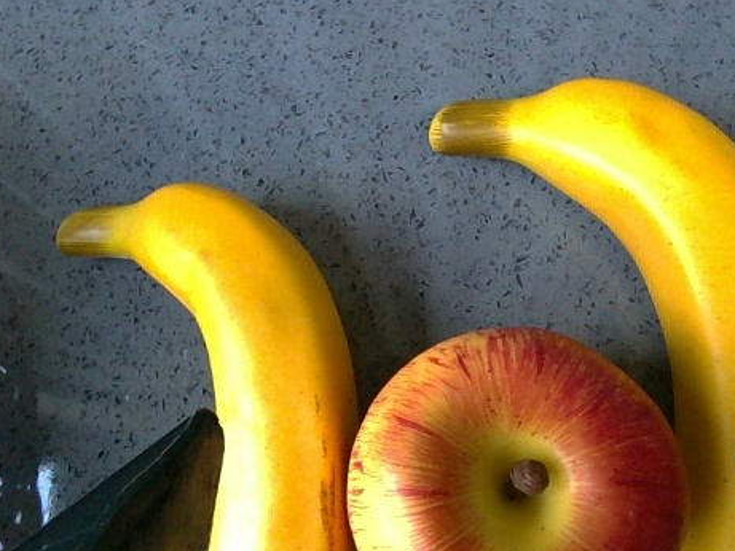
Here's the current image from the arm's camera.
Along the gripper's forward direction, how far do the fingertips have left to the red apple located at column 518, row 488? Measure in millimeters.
~8 mm
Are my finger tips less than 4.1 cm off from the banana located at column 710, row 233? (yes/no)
No
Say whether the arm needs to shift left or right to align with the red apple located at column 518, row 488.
Right
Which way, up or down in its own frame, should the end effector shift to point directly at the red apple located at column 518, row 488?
Down
